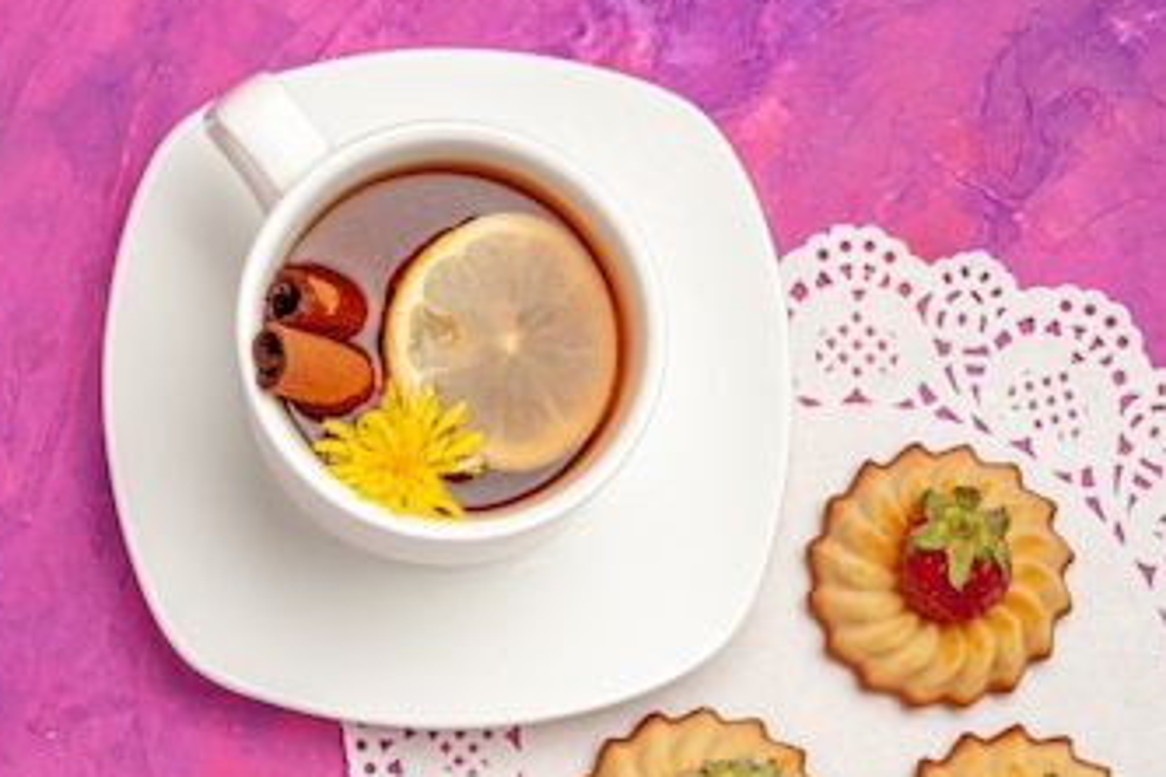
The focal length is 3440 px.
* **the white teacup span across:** 3.3 inches
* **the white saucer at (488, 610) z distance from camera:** 28.7 inches
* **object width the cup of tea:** 3.5 inches
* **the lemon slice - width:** 2.1 inches
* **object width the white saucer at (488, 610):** 5.7 inches
